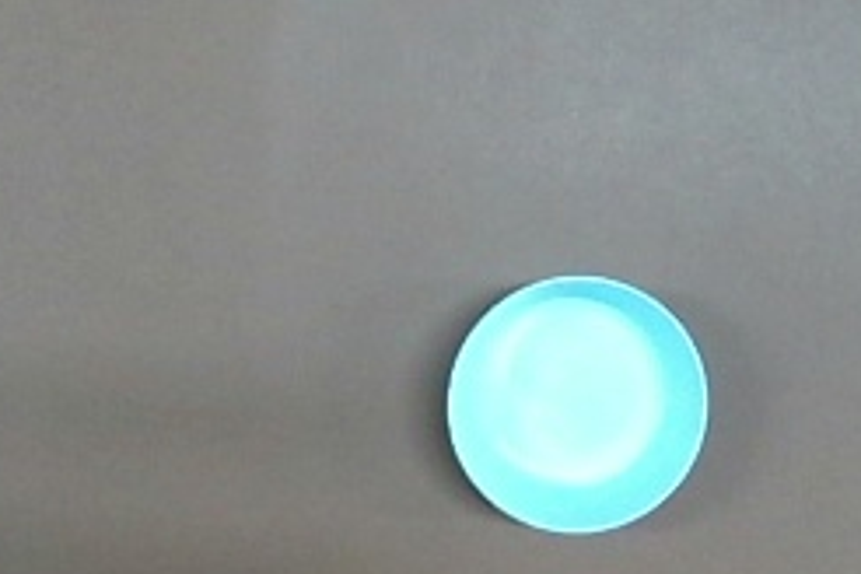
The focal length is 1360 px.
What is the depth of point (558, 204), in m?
0.659
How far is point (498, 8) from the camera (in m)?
0.647
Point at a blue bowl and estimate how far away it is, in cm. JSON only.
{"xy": [579, 411], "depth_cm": 66.4}
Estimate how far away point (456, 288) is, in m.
0.664
